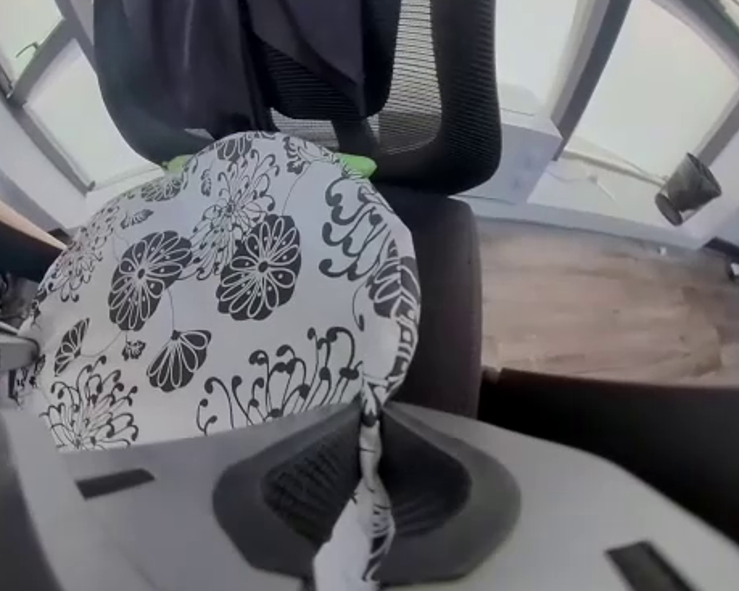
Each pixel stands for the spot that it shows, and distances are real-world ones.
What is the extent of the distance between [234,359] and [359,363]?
83 millimetres

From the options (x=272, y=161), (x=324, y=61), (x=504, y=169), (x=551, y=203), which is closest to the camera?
(x=324, y=61)

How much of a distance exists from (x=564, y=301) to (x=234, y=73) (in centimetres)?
91.4

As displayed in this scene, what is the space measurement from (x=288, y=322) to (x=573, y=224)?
1004mm

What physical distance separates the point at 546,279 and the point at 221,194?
2.806ft

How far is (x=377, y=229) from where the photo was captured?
135 millimetres

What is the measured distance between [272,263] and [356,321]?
0.074 meters

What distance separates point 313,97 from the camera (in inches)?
6.05

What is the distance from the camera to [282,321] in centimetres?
14.8

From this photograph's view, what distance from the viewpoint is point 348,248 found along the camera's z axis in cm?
14.4

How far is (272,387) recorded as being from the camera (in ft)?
0.444

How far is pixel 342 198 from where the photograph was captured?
147mm

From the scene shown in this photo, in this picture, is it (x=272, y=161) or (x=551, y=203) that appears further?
(x=551, y=203)

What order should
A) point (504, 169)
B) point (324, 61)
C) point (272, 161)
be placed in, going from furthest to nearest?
1. point (504, 169)
2. point (272, 161)
3. point (324, 61)

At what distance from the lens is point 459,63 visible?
0.114 meters

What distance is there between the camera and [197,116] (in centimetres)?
19.2

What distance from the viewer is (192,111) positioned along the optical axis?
186 millimetres

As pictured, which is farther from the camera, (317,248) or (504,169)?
(504,169)

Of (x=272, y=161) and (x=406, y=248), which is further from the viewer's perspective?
(x=272, y=161)

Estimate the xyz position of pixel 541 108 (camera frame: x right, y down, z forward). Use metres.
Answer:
(0.472, -0.503, 0.473)

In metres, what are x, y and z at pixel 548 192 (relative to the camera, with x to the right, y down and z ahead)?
(0.614, -0.347, 0.680)

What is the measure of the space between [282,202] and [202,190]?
0.352 feet

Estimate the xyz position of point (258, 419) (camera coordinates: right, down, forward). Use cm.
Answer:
(-6.6, 7.5, 13.0)
